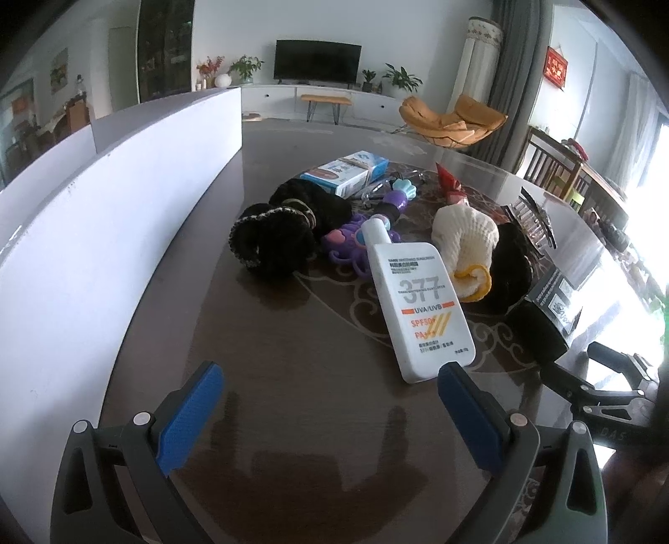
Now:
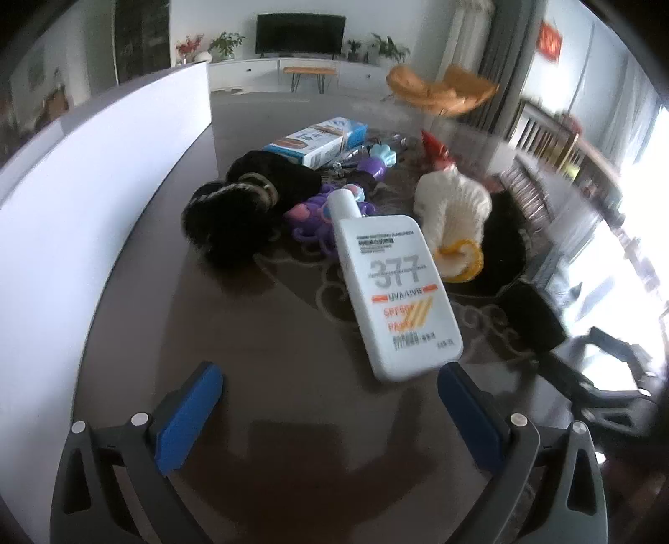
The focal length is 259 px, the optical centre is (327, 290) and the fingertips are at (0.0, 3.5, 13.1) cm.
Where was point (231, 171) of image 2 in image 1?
[274, 195]
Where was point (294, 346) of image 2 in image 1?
[331, 351]
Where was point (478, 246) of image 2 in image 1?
[488, 270]
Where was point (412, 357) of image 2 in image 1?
[434, 360]
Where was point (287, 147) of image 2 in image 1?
[321, 177]
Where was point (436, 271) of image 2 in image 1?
[453, 290]
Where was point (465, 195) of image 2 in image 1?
[477, 226]
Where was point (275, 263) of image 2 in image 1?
[312, 280]
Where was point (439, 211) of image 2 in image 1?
[454, 240]
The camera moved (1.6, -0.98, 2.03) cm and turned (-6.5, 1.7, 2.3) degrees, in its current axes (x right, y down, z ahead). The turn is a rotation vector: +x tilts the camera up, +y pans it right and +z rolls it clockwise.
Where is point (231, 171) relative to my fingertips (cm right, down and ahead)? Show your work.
Same point in image 1: (274, 195)
Lens distortion: too large to triangulate
Depth: about 15.2 cm
Right of the camera: about -6.5 cm
Down from the camera: about -8.0 cm
From the fingertips = (right, down, depth) - fingertips = (-6.5, -8.0, 15.2) - (0.0, 3.5, 13.1) = (-6.5, -11.5, 2.1) cm
Between the fingers? no
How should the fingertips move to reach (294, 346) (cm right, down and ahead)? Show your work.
Same point in image 1: (331, 351)
Lens distortion: small
With the camera's turn undone = (331, 351) rotated by (6.5, -1.7, -2.3) degrees = (325, 321)
Disparity in x = 325 - 294 = 31 px
Pixels from centre = 325 - 327 = -2 px
Depth = (focal length * move right - pixels from centre * move ahead) / disparity = (259 * 1.6 - (-2) * 2.03) / 31 = (414.4 - (-4.06)) / 31 = 418.46 / 31 = 13.5 cm
Right of the camera = (x - centre x) * depth / focal length = (294 - 327) * 13.5 / 259 = -1.7 cm
Down from the camera = (y - centre y) * depth / focal length = (346 - 290) * 13.5 / 259 = 2.9 cm
From the fingertips = (right, down, depth) - fingertips = (-1.7, 2.9, 13.5) - (0.0, 3.5, 13.1) = (-1.7, -0.6, 0.4) cm
Between the fingers? maybe
